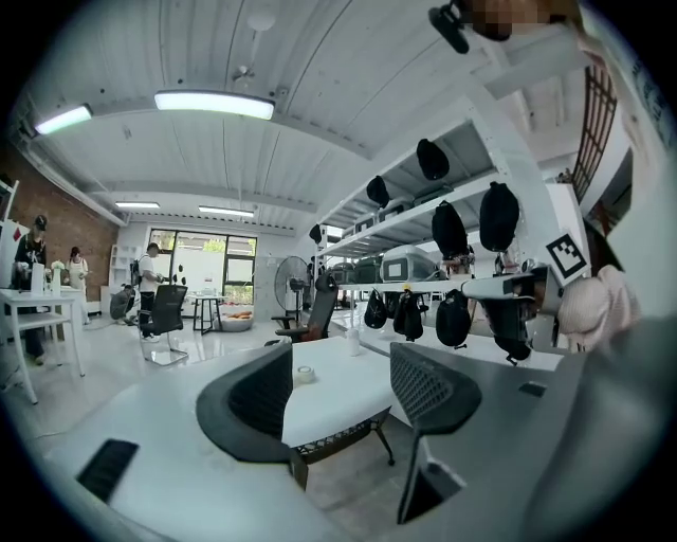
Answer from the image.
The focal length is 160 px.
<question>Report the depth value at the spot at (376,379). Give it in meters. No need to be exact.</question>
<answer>Approx. 0.54 meters</answer>
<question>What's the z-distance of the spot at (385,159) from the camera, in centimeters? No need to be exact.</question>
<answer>Approx. 185 centimeters</answer>
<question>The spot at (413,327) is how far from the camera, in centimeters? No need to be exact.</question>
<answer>Approx. 75 centimeters</answer>
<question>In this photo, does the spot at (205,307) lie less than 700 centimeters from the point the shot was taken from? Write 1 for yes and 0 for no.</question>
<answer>1</answer>
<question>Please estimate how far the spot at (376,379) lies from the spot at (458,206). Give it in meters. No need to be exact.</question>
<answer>Approx. 0.93 meters</answer>
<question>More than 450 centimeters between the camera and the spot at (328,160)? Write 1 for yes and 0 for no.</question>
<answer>0</answer>
